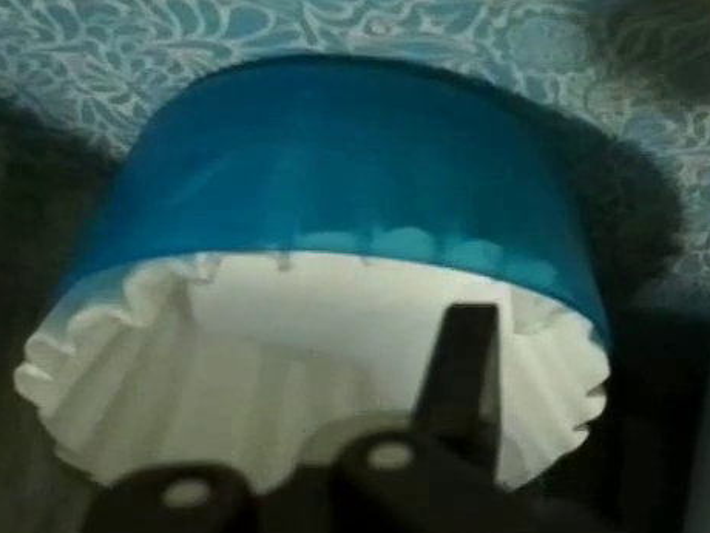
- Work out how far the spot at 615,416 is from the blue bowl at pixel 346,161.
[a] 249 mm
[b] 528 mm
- [a] 249 mm
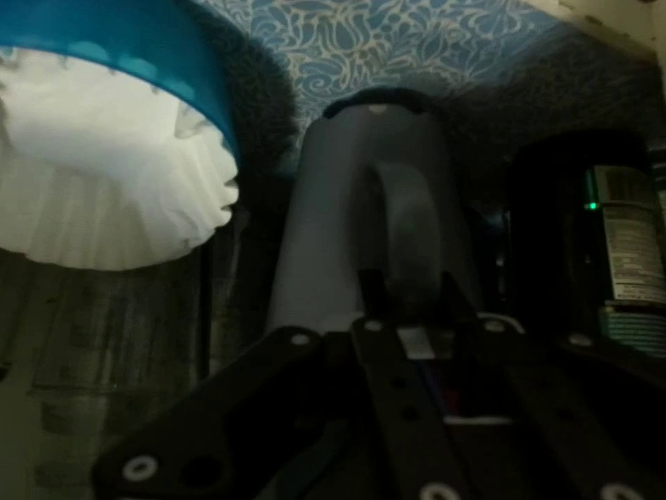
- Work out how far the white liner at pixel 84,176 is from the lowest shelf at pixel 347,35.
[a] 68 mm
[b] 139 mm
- [b] 139 mm
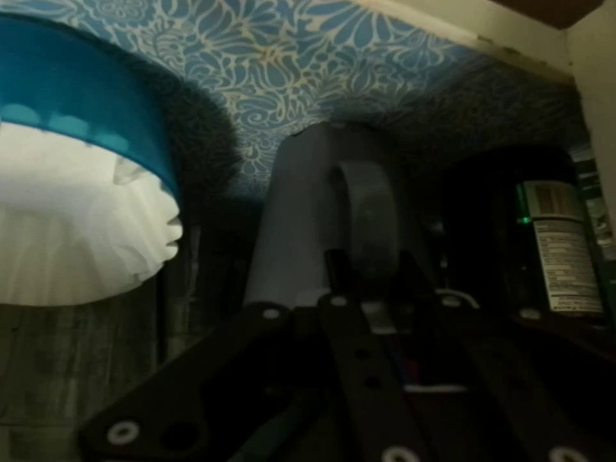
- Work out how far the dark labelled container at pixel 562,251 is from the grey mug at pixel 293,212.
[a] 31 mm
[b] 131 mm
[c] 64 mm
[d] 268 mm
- [b] 131 mm
